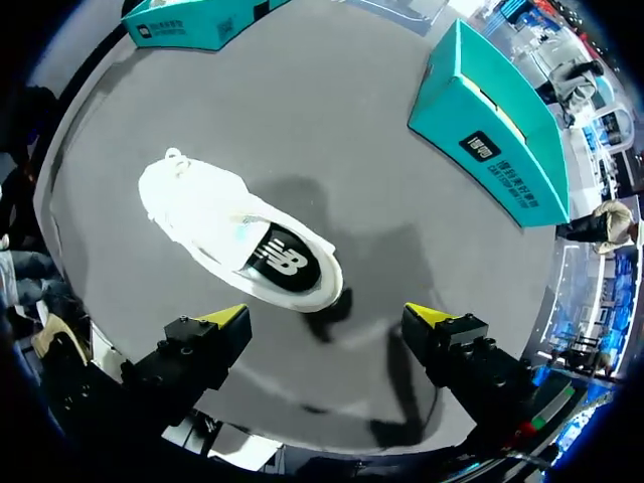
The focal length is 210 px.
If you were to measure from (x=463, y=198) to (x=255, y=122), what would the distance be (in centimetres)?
36.3

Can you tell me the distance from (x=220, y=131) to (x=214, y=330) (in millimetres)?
293

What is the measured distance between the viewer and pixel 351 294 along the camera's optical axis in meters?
0.279

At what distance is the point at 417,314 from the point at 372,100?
33.6 cm

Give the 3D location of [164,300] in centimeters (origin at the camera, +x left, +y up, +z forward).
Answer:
(24.2, -10.2, 23.9)

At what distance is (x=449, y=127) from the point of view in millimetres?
255

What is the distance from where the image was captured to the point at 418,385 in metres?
0.284

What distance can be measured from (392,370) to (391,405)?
86mm

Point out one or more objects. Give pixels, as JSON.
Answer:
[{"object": "shoe", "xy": [236, 247]}, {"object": "dark insole", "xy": [284, 262]}]

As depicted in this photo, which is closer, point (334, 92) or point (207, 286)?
point (207, 286)

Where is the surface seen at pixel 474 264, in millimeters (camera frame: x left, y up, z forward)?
(-263, -58, 312)

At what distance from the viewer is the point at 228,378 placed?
0.798 feet

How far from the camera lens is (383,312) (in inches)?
11.17

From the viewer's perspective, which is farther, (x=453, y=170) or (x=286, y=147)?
(x=453, y=170)

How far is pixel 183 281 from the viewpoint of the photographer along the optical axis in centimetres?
24.7

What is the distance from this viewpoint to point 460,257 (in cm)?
30.8

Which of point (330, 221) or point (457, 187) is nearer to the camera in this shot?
point (330, 221)

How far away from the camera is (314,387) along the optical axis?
261 mm
